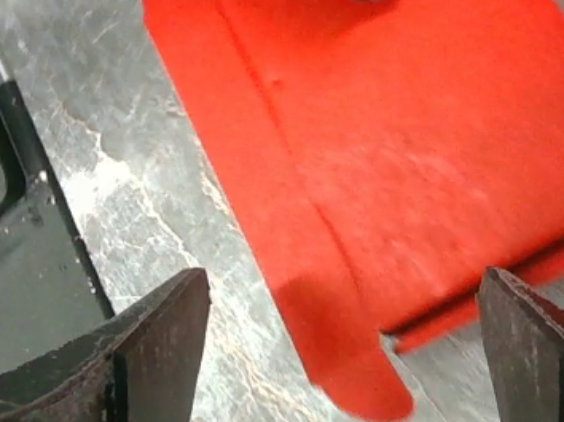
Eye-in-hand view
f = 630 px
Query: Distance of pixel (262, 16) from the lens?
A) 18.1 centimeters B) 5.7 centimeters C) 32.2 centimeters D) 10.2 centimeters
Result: A)
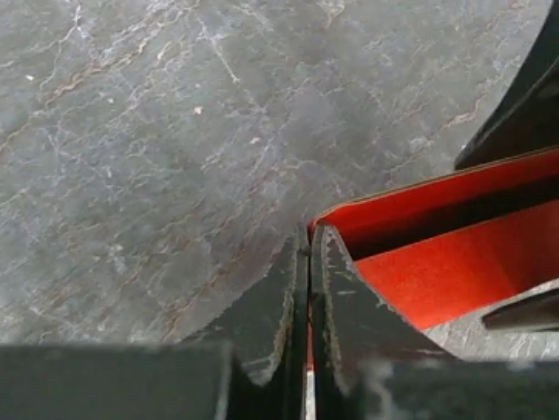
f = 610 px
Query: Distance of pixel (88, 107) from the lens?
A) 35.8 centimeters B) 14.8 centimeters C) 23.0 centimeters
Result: C)
